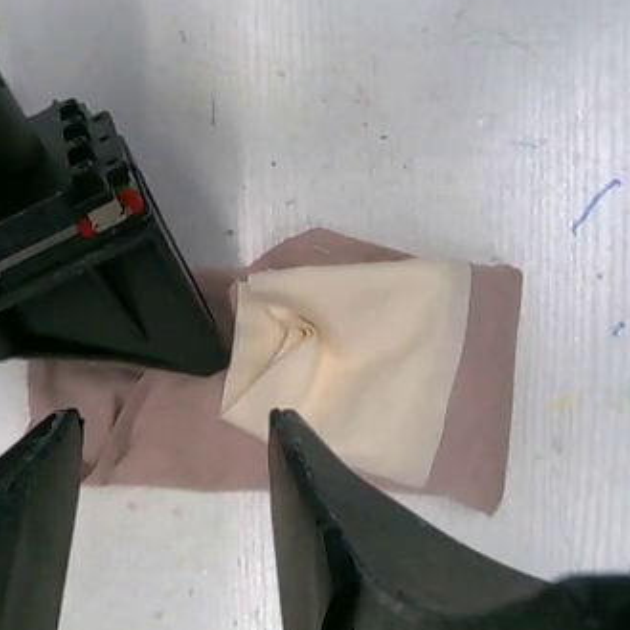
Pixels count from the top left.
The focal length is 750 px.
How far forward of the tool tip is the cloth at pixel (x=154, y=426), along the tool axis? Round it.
0.07 metres.
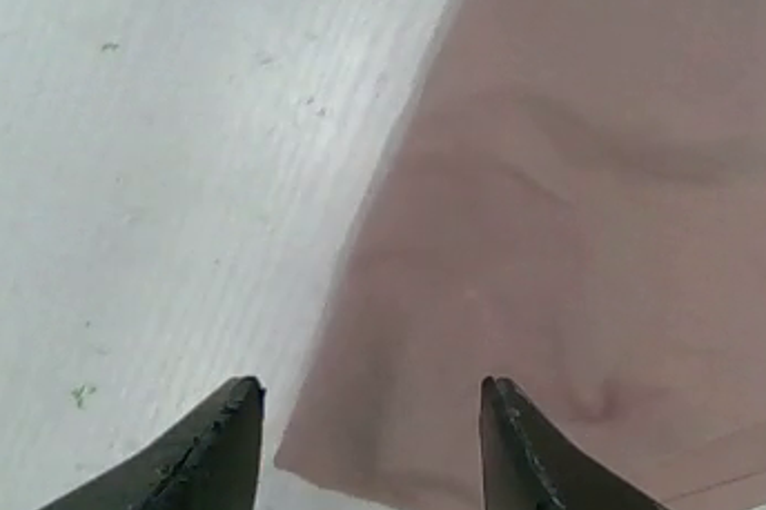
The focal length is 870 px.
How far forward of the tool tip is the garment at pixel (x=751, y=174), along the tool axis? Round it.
0.08 metres.
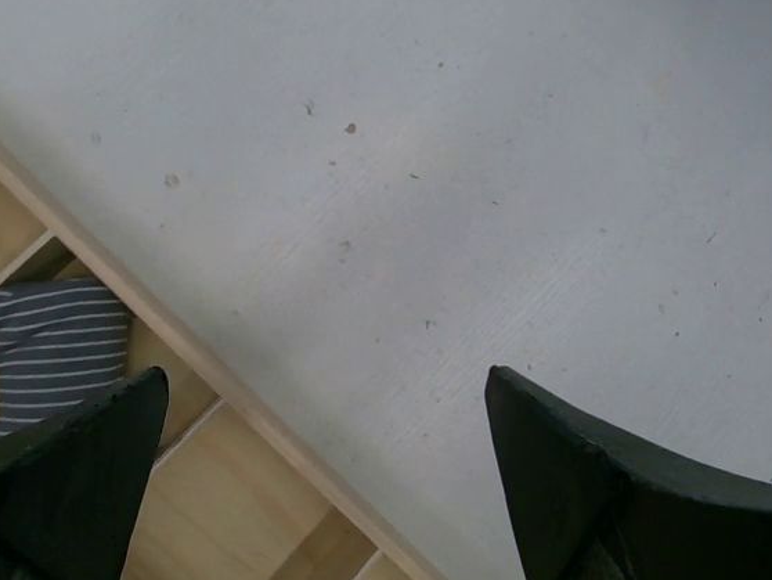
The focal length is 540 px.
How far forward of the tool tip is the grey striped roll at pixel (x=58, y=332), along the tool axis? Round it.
0.07 metres.
